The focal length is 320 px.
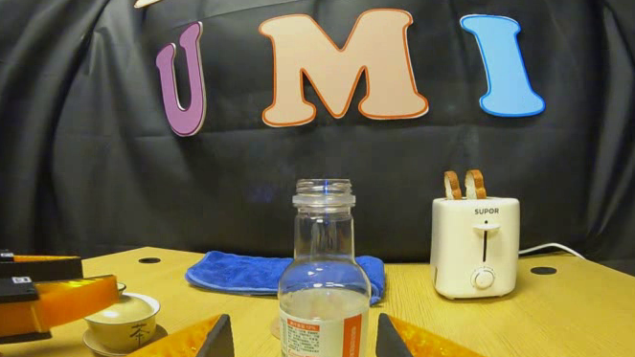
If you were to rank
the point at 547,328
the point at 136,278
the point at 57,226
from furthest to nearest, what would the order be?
the point at 57,226 → the point at 136,278 → the point at 547,328

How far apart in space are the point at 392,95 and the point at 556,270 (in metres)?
0.529

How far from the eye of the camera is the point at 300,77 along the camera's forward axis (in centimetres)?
64.9

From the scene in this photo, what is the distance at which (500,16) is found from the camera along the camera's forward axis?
1.830 ft

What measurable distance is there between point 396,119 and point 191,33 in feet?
1.991

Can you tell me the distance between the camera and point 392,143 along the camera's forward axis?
0.613m

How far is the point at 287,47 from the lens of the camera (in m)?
0.660

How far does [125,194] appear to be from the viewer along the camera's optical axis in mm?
779

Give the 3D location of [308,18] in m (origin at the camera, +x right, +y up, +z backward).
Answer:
(-0.019, 0.443, -0.653)

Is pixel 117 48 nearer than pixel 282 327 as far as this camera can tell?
No

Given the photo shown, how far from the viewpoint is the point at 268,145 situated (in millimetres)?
676

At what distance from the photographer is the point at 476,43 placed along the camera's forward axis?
1.876ft

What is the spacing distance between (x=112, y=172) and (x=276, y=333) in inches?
30.85

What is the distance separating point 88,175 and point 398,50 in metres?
0.996

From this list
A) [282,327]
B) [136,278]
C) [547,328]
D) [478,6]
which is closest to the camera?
[282,327]

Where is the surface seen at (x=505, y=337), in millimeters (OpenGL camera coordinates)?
(210, -197, -249)

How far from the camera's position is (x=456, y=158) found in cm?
58.4

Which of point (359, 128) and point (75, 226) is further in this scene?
point (75, 226)

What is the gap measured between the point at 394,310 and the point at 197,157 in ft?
1.951

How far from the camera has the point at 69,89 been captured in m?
0.760

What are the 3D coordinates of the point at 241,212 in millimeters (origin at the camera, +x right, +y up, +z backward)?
(-179, -92, -704)

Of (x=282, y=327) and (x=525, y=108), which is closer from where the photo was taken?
(x=282, y=327)

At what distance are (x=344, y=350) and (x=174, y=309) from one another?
0.322 meters
